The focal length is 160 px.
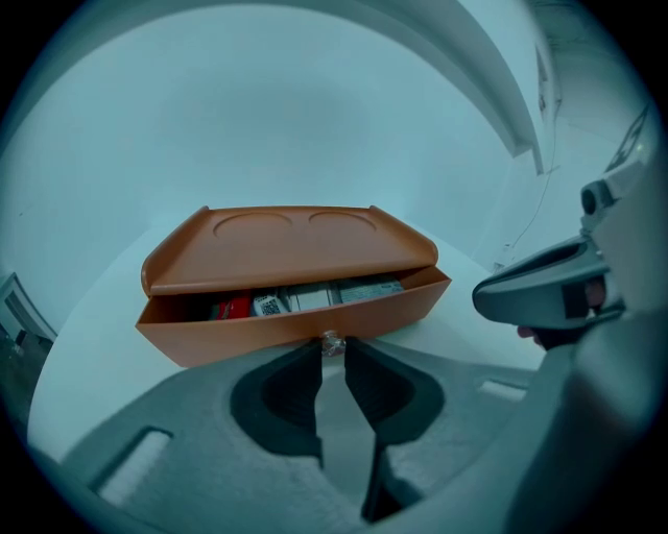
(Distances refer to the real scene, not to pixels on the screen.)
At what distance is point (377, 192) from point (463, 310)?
0.386 meters

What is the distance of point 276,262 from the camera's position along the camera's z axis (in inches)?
4.28

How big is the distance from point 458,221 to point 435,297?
0.375m

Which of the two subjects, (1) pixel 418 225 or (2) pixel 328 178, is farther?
(1) pixel 418 225

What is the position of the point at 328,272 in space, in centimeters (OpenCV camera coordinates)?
(-0.4, 0.5, 11.0)

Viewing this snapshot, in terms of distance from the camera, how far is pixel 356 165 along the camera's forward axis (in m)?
0.374

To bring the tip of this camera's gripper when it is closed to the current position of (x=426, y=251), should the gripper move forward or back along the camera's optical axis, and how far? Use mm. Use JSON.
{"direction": "forward", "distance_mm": 37}

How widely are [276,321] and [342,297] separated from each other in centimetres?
6.3

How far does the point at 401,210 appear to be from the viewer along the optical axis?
19.85 inches

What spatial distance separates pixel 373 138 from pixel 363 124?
0.043m

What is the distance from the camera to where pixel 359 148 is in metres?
0.349

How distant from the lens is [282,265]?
0.351ft

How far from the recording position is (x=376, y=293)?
15.0cm

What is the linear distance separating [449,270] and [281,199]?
1.351 ft

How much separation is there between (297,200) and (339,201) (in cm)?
11.6

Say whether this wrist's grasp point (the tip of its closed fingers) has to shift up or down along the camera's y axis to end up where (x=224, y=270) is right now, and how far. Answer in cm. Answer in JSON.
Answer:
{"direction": "up", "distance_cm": 5.0}

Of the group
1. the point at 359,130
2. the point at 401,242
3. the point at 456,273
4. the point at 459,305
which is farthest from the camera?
the point at 359,130

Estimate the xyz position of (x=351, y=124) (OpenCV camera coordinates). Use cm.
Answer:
(4.1, -34.8, 30.7)

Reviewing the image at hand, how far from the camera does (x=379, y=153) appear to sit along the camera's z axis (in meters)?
0.371

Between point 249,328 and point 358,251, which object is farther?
point 358,251

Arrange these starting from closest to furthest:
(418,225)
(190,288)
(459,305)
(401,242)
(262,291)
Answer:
1. (190,288)
2. (262,291)
3. (401,242)
4. (459,305)
5. (418,225)

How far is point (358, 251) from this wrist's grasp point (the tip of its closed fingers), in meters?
0.074

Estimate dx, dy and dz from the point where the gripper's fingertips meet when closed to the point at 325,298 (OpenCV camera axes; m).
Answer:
(-0.016, -0.026, 0.021)

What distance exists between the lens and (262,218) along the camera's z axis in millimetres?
167

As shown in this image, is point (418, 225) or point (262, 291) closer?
point (262, 291)

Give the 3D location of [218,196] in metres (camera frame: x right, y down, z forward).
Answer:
(-0.273, -0.165, 0.304)

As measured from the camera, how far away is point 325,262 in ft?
0.383
